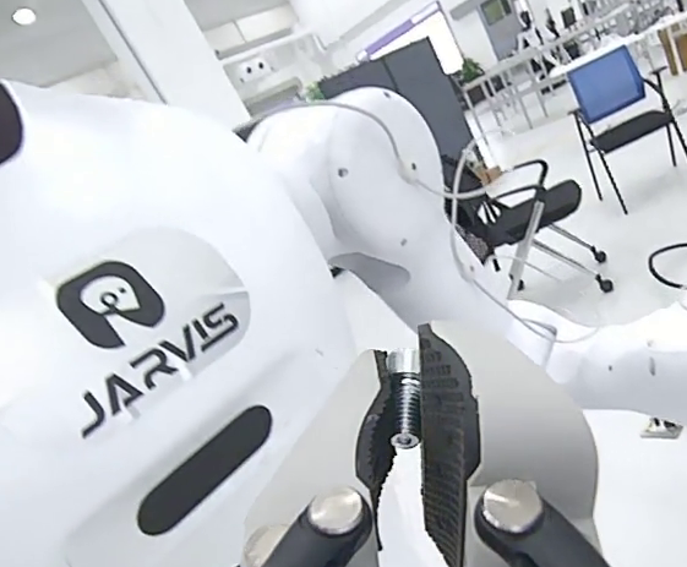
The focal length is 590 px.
Compared with point [501, 366], is point [661, 113] farther from the camera?
Answer:
yes
What depth does the camera see point [381, 243] at (centimetres)?
Answer:
43.1 cm
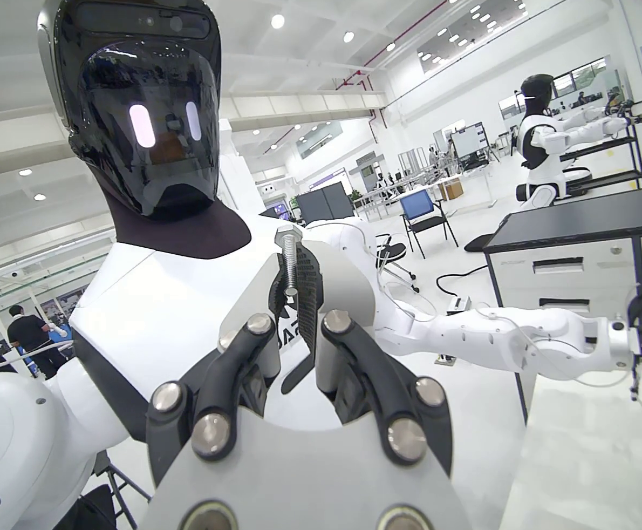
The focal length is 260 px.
Compared with point [523, 346], is the bolt at [289, 253] farther from the camera?
Answer:
no
What depth does the camera see point [162, 296] at (centimetres)?
Answer:
23.3 cm
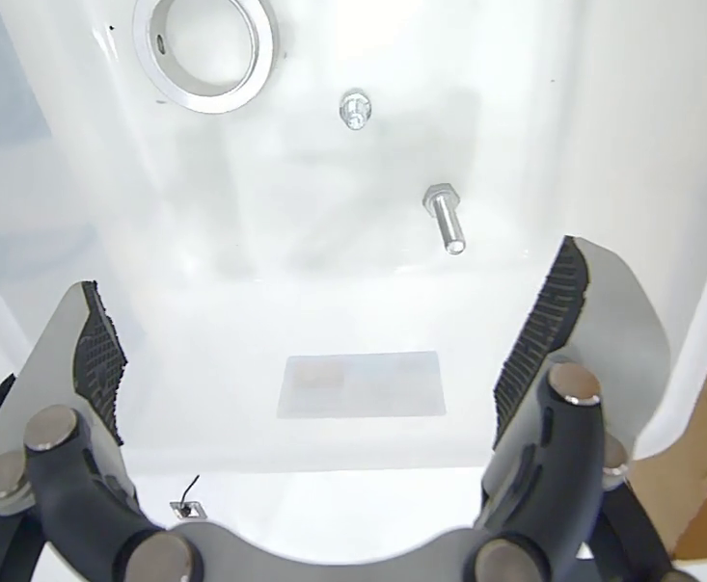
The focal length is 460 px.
Compared with the small bolt at [354, 108], is point [396, 315] farther from the camera?
Answer:
yes
What depth does the camera see point [56, 101] at (centimetres)?
Answer:
17.7 cm
